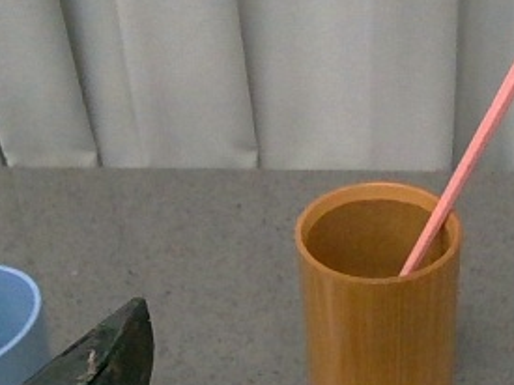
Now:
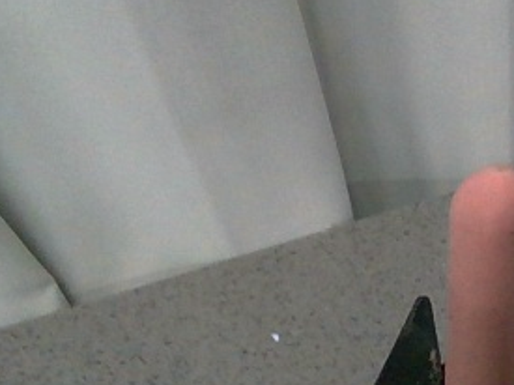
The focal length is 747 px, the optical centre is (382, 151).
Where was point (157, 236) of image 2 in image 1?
[328, 138]
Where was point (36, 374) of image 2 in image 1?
[233, 188]
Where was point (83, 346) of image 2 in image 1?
[264, 183]
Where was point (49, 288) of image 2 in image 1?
[252, 152]
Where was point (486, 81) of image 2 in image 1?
out of view
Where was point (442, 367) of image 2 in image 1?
on the gripper
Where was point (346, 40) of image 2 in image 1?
[479, 48]
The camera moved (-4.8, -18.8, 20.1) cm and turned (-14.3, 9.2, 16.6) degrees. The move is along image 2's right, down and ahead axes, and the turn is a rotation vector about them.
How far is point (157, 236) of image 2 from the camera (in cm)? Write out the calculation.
Same point in image 1: (328, 138)
Lens distortion: small
With the camera's turn undone = (328, 138) rotated by (14.3, -9.2, -16.6) degrees = (172, -18)
Parallax in y = -18 − 236 = -254 px
Pixels from centre = -18 − 151 = -169 px
Depth = (focal length × move down − pixels from centre × move ahead) / parallax = (747 × (-18.8) − (-169) × 20.1) / (-254) = (-14043.6 − (-3396.9)) / (-254) = -10646.7 / (-254) = 41.9 cm
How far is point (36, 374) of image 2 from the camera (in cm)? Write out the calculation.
Same point in image 1: (233, 188)
Lens distortion: small
With the camera's turn undone = (233, 188) rotated by (14.3, -9.2, -16.6) degrees = (92, 61)
Parallax in y = 61 − 374 = -313 px
Pixels from centre = 61 − 151 = -90 px
Depth = (focal length × move down − pixels from centre × move ahead) / parallax = (747 × (-18.8) − (-90) × 20.1) / (-313) = (-14043.6 − (-1809)) / (-313) = -12234.6 / (-313) = 39.1 cm
